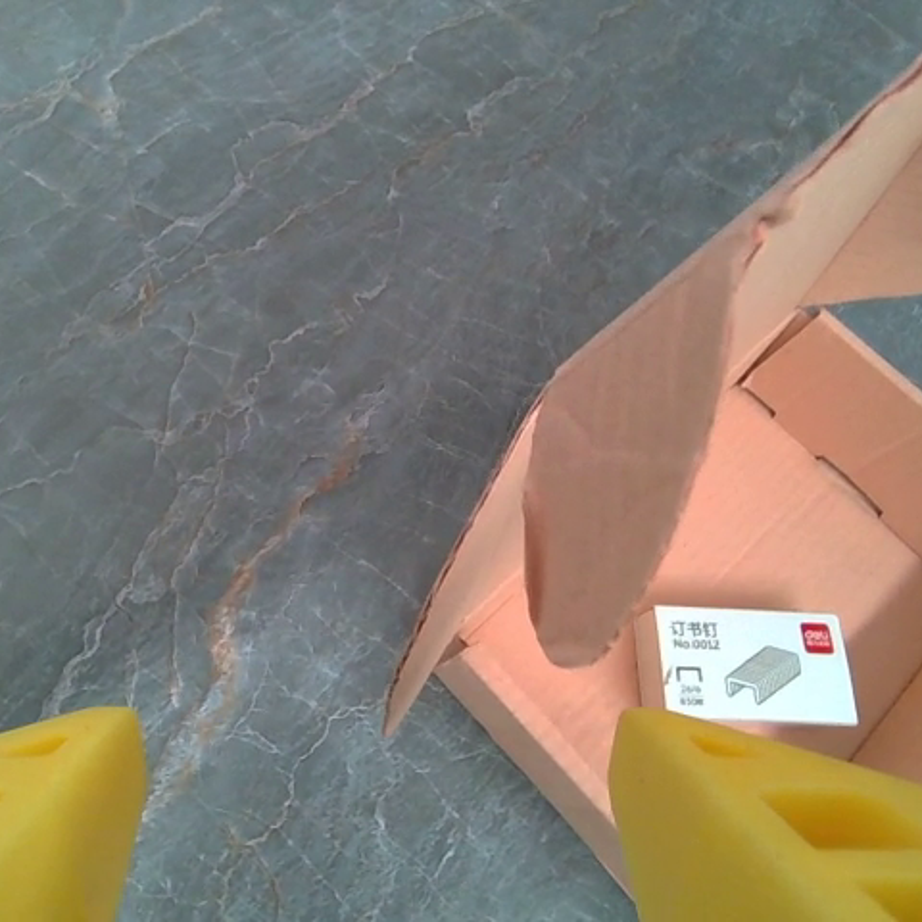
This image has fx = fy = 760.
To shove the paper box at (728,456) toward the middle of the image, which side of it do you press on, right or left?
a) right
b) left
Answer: a
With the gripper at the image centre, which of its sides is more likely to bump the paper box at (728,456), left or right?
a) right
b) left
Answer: a
